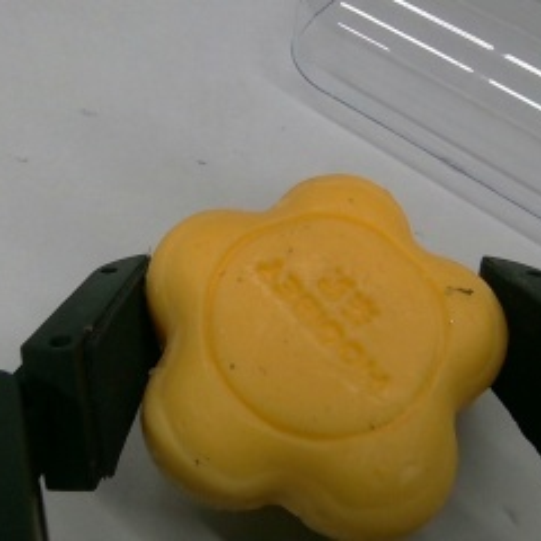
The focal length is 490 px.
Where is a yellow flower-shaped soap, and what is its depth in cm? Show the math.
Pixel: (330, 330)
Opposite edges: (276, 502), (362, 178)
Apparent size = sqrt((362 - 276)**2 + (502 - 178)**2) = 335 px
True size ~ 5.3 cm
Depth = focal length * true size / apparent size = 490 * 5.3 / 335 = 7.8 cm
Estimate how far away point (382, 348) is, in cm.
7.6
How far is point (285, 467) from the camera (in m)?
0.071
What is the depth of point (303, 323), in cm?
7.7
